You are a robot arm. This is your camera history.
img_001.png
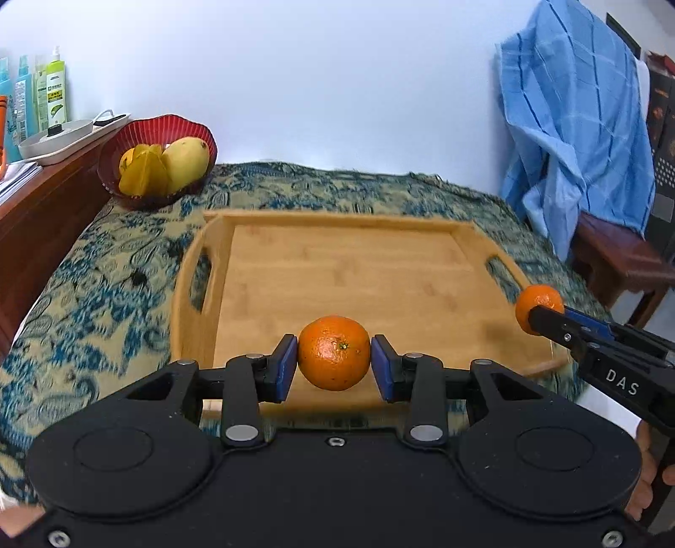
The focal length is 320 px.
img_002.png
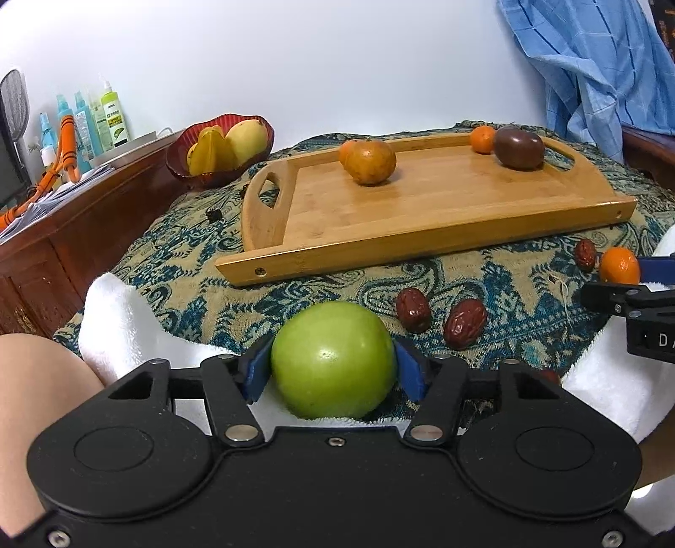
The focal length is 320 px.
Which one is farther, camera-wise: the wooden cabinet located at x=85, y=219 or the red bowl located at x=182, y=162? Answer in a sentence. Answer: Of the wooden cabinet located at x=85, y=219 and the red bowl located at x=182, y=162, the more remote from the camera is the red bowl.
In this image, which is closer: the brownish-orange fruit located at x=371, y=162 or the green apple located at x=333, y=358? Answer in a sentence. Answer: Of the green apple located at x=333, y=358 and the brownish-orange fruit located at x=371, y=162, the one nearer the lens is the green apple.
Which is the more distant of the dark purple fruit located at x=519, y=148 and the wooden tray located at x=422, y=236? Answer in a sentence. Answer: Depth comparison of the dark purple fruit located at x=519, y=148 and the wooden tray located at x=422, y=236: the farther is the dark purple fruit.
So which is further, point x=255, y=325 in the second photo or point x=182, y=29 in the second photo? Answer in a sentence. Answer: Of point x=255, y=325 in the second photo and point x=182, y=29 in the second photo, the more distant from the viewpoint is point x=182, y=29 in the second photo.
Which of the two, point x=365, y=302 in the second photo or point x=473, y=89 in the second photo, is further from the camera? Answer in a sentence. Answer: Checking point x=365, y=302 in the second photo against point x=473, y=89 in the second photo, the farther from the camera turns out to be point x=473, y=89 in the second photo.
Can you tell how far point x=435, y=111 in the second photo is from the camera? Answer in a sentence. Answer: From where the picture was taken, point x=435, y=111 in the second photo is about 702 mm away.
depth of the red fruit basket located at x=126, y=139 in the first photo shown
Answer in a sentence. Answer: The red fruit basket located at x=126, y=139 in the first photo shown is at a depth of 449 mm.
